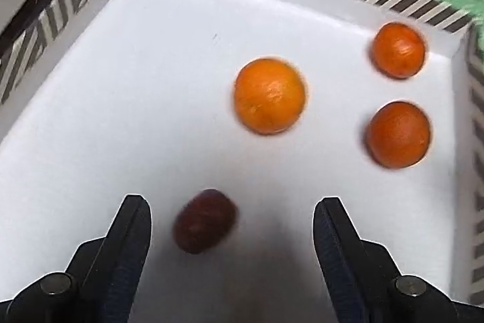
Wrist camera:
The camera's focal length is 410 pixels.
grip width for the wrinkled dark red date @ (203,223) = 2.8 cm.
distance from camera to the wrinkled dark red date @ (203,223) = 15.3 cm.
